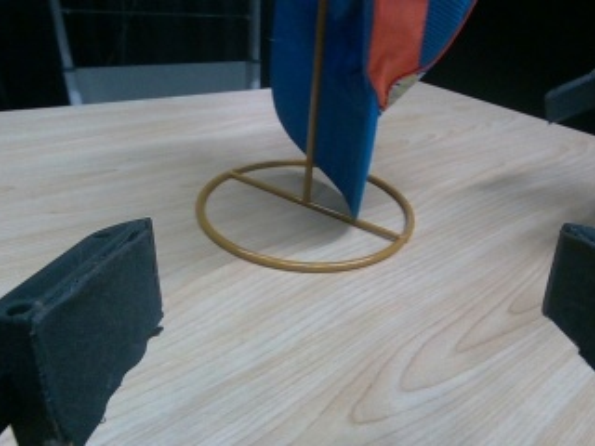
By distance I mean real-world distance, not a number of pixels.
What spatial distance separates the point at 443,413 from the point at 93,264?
15.2cm

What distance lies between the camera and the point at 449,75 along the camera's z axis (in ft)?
5.02

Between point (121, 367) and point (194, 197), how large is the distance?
0.24m

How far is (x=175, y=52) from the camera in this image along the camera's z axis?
1864 mm

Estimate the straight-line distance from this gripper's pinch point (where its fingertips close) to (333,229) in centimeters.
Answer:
16.9

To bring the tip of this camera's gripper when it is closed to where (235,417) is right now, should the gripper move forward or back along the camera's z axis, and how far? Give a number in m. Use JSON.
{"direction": "forward", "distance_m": 0.047}

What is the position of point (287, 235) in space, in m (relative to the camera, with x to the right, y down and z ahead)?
(-0.006, 0.008, 0.272)

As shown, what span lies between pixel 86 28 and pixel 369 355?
188.7cm

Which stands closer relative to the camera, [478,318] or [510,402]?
[510,402]

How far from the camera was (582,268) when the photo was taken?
7.6 cm

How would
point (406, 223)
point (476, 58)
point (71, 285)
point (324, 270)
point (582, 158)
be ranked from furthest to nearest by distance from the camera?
point (476, 58)
point (582, 158)
point (406, 223)
point (324, 270)
point (71, 285)

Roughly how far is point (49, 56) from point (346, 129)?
1827 mm

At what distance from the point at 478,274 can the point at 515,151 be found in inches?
10.65

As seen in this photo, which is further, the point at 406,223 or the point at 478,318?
the point at 406,223

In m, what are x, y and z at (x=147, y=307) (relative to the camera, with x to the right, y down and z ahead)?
(-0.032, 0.018, 0.088)

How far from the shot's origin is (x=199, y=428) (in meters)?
0.16

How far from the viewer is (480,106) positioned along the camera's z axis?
612 mm

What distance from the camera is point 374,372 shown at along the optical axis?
0.594 ft

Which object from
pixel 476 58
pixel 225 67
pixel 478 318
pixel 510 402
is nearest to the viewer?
pixel 510 402

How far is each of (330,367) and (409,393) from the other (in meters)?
0.04

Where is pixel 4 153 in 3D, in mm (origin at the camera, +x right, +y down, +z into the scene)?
(-253, -60, 358)

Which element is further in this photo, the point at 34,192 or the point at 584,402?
the point at 34,192

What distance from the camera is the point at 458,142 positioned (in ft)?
1.52

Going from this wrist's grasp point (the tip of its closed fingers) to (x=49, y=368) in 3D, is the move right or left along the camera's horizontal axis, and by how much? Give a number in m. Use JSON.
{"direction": "left", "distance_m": 0.050}

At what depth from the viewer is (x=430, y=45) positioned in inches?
8.14

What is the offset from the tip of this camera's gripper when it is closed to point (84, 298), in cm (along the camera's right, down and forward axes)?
(-4.9, 0.5, -4.6)

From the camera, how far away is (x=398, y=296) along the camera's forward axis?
8.91 inches
